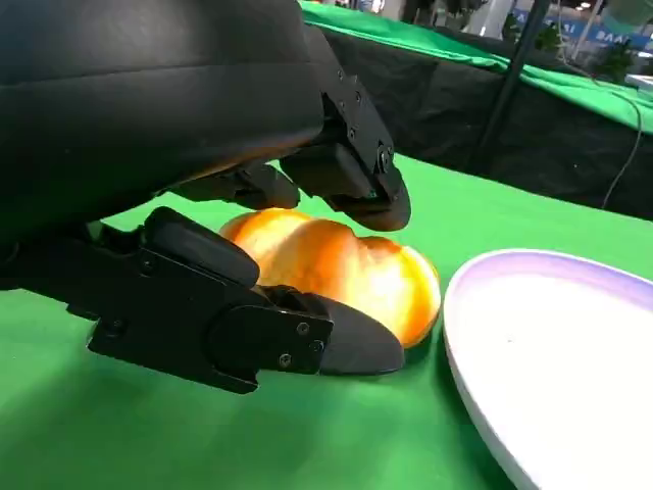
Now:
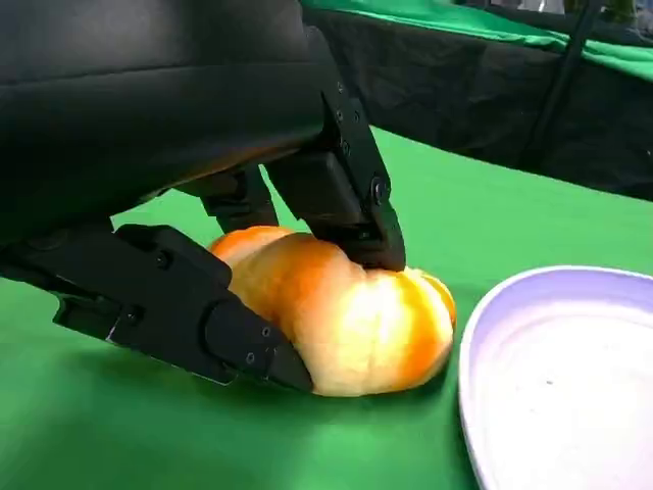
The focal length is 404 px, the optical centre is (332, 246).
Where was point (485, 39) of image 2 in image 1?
[436, 57]
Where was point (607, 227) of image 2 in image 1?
[547, 225]
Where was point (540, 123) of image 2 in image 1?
[485, 136]
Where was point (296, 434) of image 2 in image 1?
[314, 385]
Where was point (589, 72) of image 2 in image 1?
[526, 93]
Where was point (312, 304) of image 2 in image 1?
[335, 269]
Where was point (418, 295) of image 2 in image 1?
[415, 269]
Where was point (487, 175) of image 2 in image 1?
[445, 179]
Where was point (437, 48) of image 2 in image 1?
[393, 63]
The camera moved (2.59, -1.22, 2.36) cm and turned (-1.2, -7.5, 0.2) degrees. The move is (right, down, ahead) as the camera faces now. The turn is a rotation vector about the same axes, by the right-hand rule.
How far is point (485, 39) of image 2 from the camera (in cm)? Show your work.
Same point in image 1: (436, 57)
Lens distortion: small
With the camera's turn undone = (436, 57) rotated by (1.2, 7.5, -0.2) degrees = (495, 37)
Parallax in x = 495 - 485 = 10 px
Pixels from centre = 495 - 332 = 163 px
Depth = (focal length · move right - pixels from centre · move ahead) / parallax = (404 · 2.59 - 163 · 2.36) / 10 = (1046.36 - 384.68) / 10 = 661.68 / 10 = 66.2 cm
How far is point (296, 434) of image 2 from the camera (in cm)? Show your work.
Same point in image 1: (314, 385)
Lens distortion: small
With the camera's turn undone = (314, 385) rotated by (1.2, 7.5, -0.2) degrees = (367, 376)
Parallax in x = 367 - 296 = 71 px
Pixels from centre = 367 - 332 = 35 px
Depth = (focal length · move right - pixels from centre · move ahead) / parallax = (404 · 2.59 - 35 · 2.36) / 71 = (1046.36 - 82.6) / 71 = 963.76 / 71 = 13.6 cm
